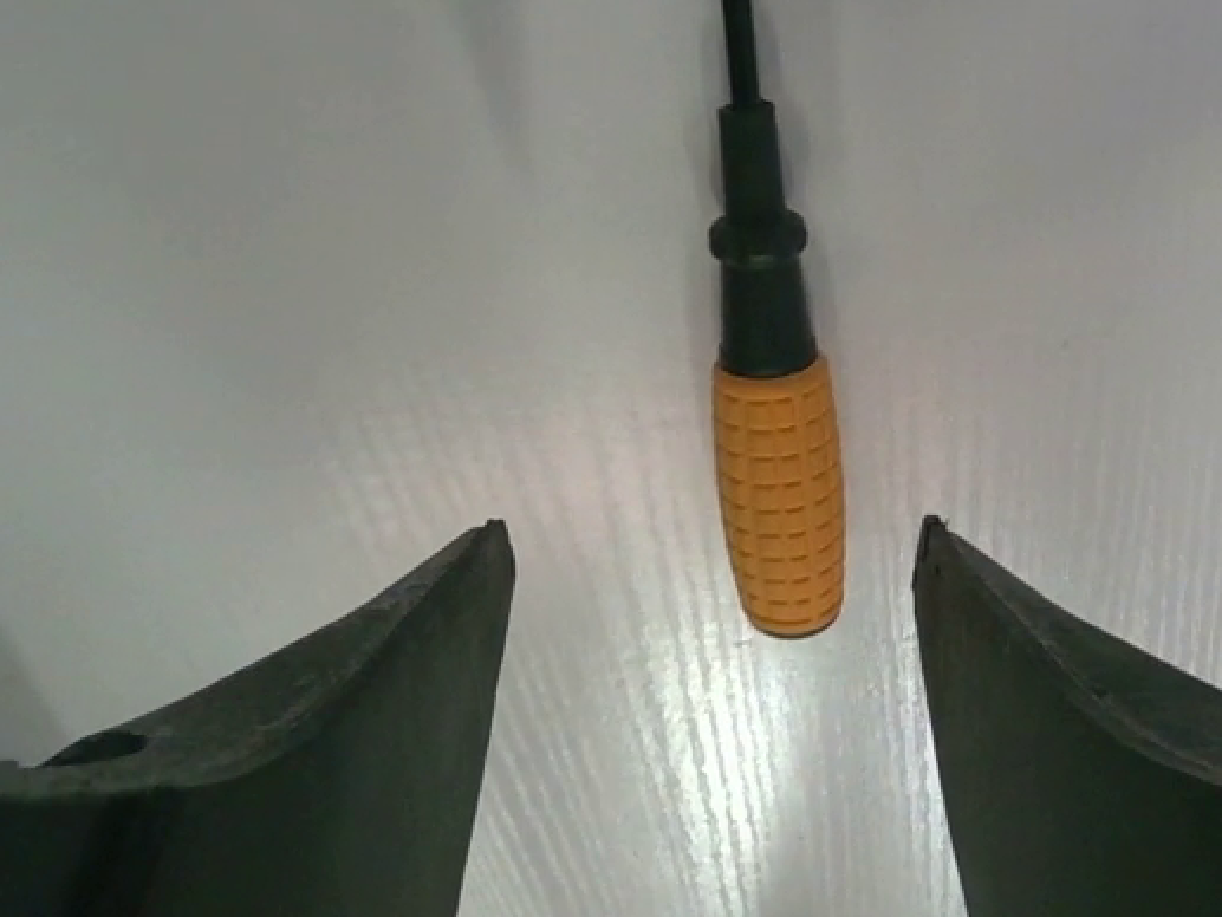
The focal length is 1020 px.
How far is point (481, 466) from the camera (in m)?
0.194
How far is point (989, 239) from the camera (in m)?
0.169
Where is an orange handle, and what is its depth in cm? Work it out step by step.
Position in the image: (774, 412)
Endpoints: (723, 505), (843, 494)
Size in the image = √((843 - 723)² + (505 - 494)²) = 121 px
True size ≈ 2.1 cm
Depth = focal length × true size / size in the image = 1020 × 2.1 / 121 = 17.7 cm
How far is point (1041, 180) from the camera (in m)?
0.164
